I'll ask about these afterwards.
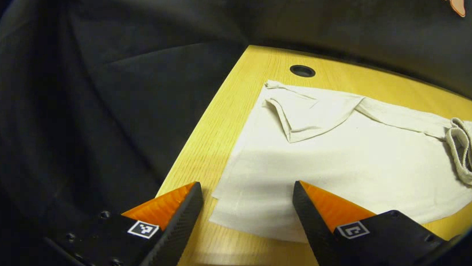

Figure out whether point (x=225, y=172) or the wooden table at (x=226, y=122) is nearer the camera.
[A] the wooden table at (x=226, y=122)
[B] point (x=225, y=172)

[B] point (x=225, y=172)

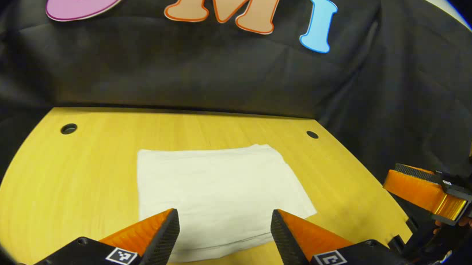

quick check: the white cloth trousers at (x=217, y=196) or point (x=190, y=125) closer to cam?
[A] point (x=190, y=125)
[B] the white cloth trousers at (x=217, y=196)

[B] the white cloth trousers at (x=217, y=196)

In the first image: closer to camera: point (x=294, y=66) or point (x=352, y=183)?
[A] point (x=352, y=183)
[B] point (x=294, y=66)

[A] point (x=352, y=183)

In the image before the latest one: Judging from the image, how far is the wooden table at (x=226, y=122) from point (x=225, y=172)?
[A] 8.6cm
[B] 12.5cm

[A] 8.6cm

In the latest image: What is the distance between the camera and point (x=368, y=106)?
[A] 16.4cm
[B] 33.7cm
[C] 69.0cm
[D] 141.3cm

[C] 69.0cm

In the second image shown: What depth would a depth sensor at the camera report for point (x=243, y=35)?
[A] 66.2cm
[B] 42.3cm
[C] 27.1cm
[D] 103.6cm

[B] 42.3cm

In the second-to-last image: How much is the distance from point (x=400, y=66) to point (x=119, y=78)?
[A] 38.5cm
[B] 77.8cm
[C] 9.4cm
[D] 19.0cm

[B] 77.8cm

